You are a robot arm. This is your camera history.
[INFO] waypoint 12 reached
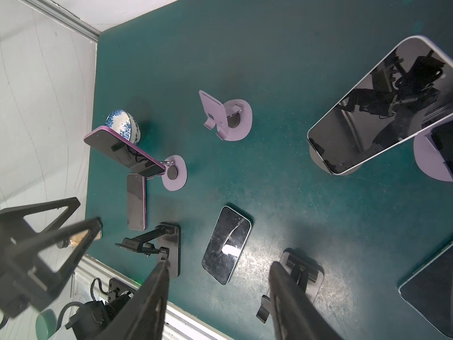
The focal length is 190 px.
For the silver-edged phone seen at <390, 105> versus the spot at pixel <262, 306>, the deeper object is the spot at pixel <262, 306>.
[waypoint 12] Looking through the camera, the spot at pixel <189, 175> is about 0.460 m away.
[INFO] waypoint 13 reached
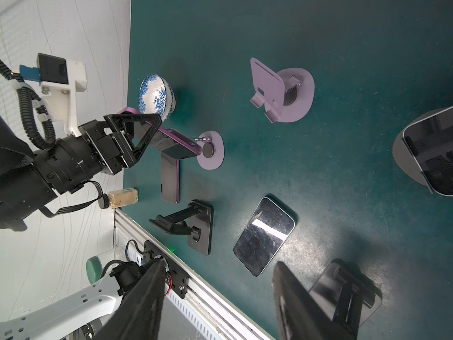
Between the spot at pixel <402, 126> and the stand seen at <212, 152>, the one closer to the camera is the spot at pixel <402, 126>.
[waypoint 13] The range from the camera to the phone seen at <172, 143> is 0.323 m.
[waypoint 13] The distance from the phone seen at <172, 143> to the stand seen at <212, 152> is 0.123 m.
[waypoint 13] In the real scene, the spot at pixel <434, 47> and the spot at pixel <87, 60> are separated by 0.743 m, point to point.
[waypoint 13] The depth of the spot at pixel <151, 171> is 0.584 m.
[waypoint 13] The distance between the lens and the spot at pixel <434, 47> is 0.237 m.
